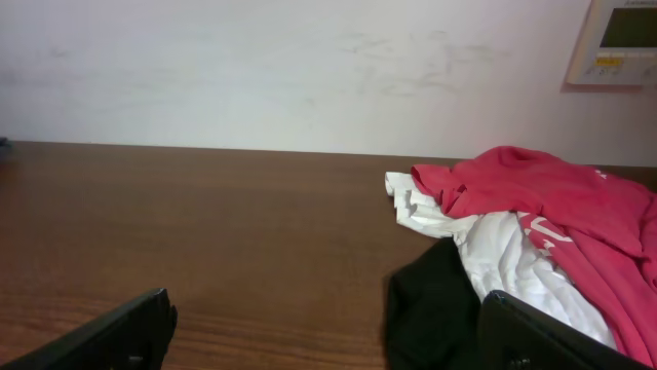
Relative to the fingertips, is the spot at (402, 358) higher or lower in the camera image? lower
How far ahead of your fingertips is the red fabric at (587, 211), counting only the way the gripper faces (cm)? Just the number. 25.7
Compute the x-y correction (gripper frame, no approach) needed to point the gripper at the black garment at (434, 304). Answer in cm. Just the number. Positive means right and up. [9.4, -14.4]
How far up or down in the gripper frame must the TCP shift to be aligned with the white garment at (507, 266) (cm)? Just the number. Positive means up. -13.7
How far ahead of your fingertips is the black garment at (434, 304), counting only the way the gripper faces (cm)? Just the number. 14.9
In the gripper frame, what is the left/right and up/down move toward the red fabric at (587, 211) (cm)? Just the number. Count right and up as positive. [29.4, -11.1]
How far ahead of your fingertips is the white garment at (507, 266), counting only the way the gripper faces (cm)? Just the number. 19.2
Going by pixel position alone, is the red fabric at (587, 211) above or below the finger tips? above
